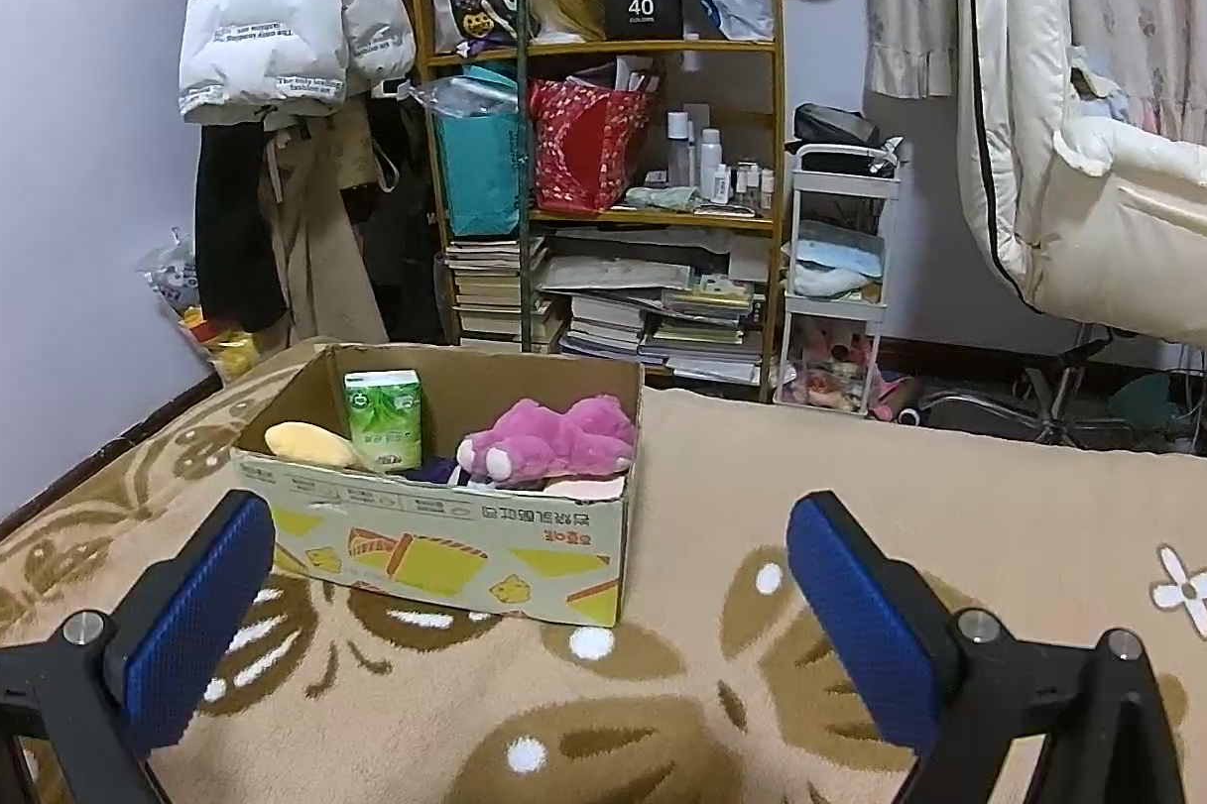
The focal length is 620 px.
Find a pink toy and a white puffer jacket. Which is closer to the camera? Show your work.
Pink toy: at (547, 439), depth ≈ 37.1 cm
White puffer jacket: at (288, 11), depth ≈ 86.1 cm
Compare the depths: 37.1 < 86.1
Closer to the camera: pink toy
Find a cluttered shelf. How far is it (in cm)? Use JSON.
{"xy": [699, 221], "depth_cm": 109.1}
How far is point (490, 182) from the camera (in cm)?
114.7
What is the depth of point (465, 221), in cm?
120.9
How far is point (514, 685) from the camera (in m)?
0.309
